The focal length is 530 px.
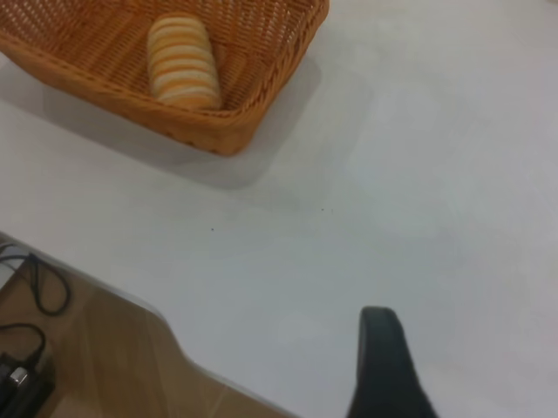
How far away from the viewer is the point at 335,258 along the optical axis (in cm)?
46.4

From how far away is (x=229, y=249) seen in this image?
46.3cm

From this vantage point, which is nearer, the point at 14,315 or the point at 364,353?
the point at 364,353

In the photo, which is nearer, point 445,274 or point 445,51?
point 445,274

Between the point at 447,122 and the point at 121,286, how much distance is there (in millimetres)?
359

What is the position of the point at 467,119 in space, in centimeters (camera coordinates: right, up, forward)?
(20.0, 9.7, 55.3)

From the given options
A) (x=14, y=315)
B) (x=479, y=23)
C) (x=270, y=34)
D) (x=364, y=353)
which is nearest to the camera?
(x=364, y=353)

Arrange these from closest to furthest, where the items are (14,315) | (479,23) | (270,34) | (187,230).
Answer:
(187,230) < (270,34) < (479,23) < (14,315)

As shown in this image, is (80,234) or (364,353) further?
(80,234)

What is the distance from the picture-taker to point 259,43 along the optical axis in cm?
56.9

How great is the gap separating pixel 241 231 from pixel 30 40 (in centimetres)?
29.2

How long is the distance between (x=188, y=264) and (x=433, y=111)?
0.984ft

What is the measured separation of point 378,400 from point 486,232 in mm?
437

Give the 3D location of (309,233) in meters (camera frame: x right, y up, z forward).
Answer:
(0.031, -0.018, 0.475)

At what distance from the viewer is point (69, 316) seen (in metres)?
1.269

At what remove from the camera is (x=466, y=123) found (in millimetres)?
551

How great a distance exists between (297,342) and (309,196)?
14.0cm

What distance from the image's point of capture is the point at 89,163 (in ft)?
1.642

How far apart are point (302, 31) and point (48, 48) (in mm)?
266

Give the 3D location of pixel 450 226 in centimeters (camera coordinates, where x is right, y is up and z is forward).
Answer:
(16.1, -1.2, 48.7)

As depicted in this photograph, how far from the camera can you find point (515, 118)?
557 mm

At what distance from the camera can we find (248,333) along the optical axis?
427mm

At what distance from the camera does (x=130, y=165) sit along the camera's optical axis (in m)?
0.502
